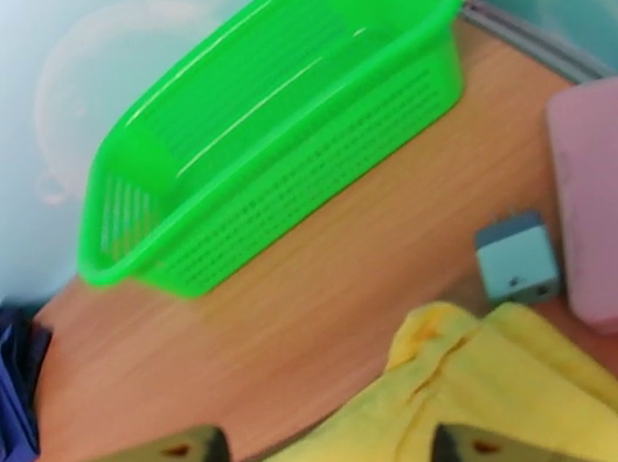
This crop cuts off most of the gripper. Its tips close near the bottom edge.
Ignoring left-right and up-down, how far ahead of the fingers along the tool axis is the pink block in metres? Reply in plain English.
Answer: Moving straight along its axis, the tool tip reaches the level of the pink block after 0.139 meters.
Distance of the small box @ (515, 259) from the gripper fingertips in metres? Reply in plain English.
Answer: The Euclidean distance from the gripper fingertips to the small box is 0.180 meters.
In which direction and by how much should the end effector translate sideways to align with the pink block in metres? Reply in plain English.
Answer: The left/right displacement of the pink block relative to the tool tip is 0.145 meters right.
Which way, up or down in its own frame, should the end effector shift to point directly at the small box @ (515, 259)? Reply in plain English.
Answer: In gripper coordinates, the vertical direction toward the small box @ (515, 259) is down.
